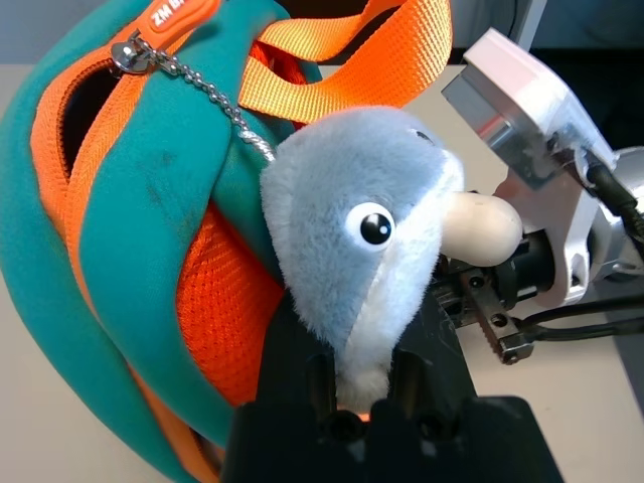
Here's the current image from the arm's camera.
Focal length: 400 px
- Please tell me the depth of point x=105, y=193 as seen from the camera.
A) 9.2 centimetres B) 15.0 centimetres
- A
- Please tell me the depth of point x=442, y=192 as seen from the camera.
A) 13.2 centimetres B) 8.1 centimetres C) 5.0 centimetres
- B
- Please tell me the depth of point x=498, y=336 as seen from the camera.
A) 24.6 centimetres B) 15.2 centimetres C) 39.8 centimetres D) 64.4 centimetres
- B
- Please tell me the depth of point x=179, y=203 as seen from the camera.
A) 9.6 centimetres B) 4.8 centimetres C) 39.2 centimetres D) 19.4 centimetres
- A
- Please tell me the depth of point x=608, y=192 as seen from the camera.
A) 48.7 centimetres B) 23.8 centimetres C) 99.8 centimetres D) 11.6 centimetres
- D
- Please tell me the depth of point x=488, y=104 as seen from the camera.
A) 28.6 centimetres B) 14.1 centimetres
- B
